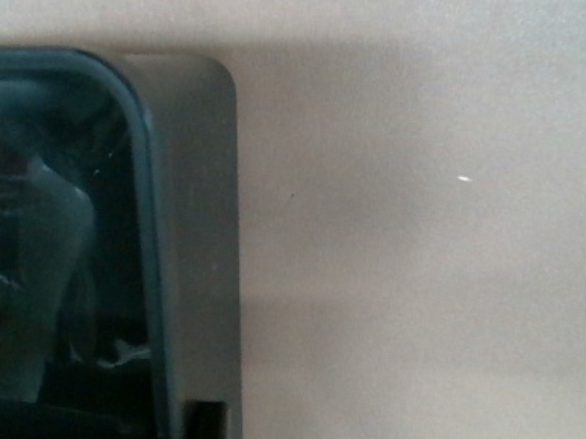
[request] Could you estimate how far the box at pixel (137, 158) is from the camera?
[A] 0.070 m
[B] 0.231 m
[C] 0.104 m
[D] 0.155 m
[reply] C
[request] which of the point at (233, 433) and the point at (8, 370) does the camera see from farther away
[A] the point at (233, 433)
[B] the point at (8, 370)
[reply] B
[request] What depth does the camera see the point at (412, 242) at?
[A] 0.142 m
[B] 0.306 m
[C] 0.208 m
[D] 0.096 m
[reply] C
[request] What distance is there between the point at (412, 242) and the point at (208, 214)?
[A] 0.185 m
[B] 0.058 m
[C] 0.126 m
[D] 0.085 m
[reply] D
[request] Which object lies further away from the lens, the point at (282, 426) or the point at (202, 191)?
[A] the point at (282, 426)
[B] the point at (202, 191)
[reply] A
[request] the camera and the point at (208, 214) less than 0.2 m apart?
[A] No
[B] Yes
[reply] B
[request] How far away from the viewer does the point at (194, 300) sit?
[A] 0.137 m
[B] 0.271 m
[reply] A
